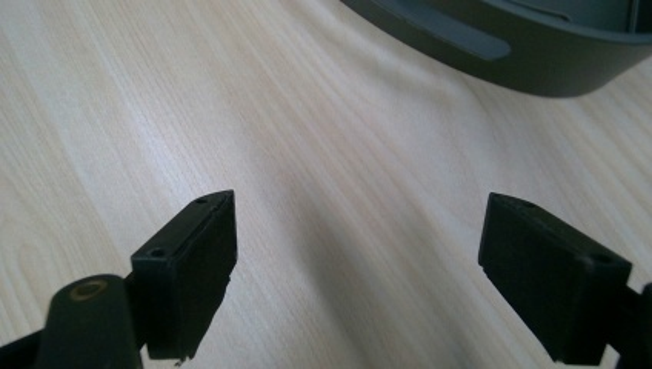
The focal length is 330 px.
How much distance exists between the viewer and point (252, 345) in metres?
0.131

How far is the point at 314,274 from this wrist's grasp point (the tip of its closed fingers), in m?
0.036

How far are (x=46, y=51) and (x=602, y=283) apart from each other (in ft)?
0.696

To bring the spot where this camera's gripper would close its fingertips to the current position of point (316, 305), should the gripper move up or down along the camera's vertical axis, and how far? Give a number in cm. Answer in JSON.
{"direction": "down", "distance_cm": 3.9}

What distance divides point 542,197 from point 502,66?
5.2 centimetres

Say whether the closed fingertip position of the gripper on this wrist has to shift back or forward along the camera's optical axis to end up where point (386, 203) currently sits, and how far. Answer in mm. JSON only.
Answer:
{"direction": "forward", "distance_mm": 20}

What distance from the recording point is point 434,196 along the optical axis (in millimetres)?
131

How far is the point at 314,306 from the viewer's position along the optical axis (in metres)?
0.131

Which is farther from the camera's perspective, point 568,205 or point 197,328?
point 568,205

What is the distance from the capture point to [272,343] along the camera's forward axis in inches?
5.15

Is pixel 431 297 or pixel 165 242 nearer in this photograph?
pixel 165 242

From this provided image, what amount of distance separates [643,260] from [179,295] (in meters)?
0.159

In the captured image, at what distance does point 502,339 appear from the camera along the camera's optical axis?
0.125 metres

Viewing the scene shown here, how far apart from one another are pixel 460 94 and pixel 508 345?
0.098 metres

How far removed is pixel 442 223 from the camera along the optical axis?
0.130 metres

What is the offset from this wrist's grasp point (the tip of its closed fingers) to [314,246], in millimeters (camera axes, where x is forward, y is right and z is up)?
(21, -13, -16)

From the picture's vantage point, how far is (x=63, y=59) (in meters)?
0.148

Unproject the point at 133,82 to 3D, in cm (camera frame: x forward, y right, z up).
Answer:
(14.5, -8.4, 4.5)

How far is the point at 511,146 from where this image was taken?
0.131 meters

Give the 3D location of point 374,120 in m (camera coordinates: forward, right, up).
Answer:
(0.136, 0.020, 0.026)

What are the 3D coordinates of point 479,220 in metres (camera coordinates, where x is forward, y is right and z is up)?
(0.129, 0.060, -0.014)

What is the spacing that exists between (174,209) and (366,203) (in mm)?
79

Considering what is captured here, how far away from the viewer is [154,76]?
14.4 centimetres

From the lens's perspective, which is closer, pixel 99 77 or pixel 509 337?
pixel 509 337

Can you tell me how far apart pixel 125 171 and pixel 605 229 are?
0.635 ft

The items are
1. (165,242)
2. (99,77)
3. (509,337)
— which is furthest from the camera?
(99,77)

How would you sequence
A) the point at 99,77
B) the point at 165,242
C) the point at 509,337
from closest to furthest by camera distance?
the point at 165,242 → the point at 509,337 → the point at 99,77
